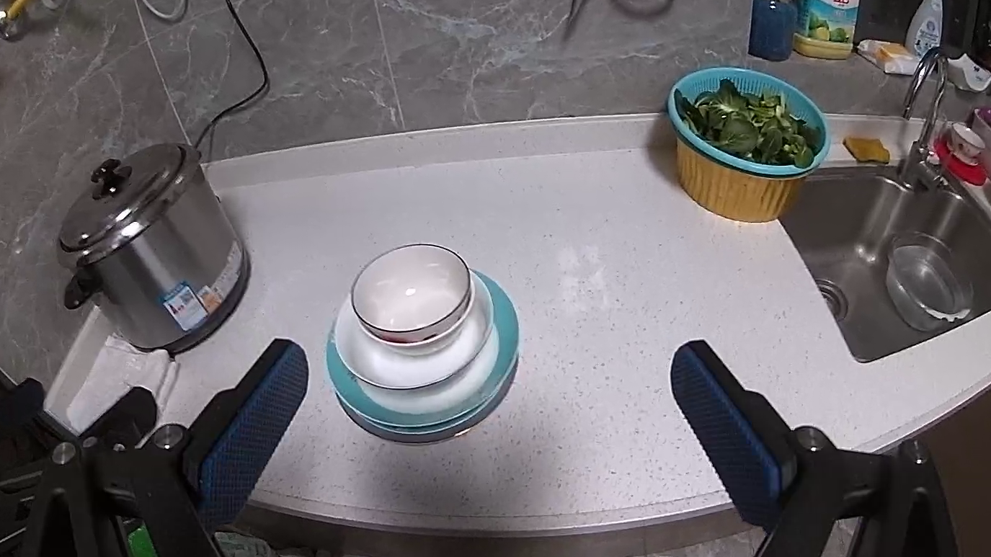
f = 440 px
(1) How wide is the bowl seen at (412, 295) from the gripper's point of view? Answer in a sentence.
Solution: The width of the bowl seen at (412, 295) is 11.3 cm.
(2) How much distance lies between the bowl seen at (412, 295) and the teal basket seen at (752, 83), point to point? Answer in a sentence.
Solution: The estimated distance from the teal basket seen at (752, 83) to the bowl seen at (412, 295) is 62.0 cm.
(3) Work out which of the bowl seen at (412, 295) and the teal basket is closer to the camera. Answer in a sentence.
Solution: Of the bowl seen at (412, 295) and the teal basket, nearest the camera position is the bowl.
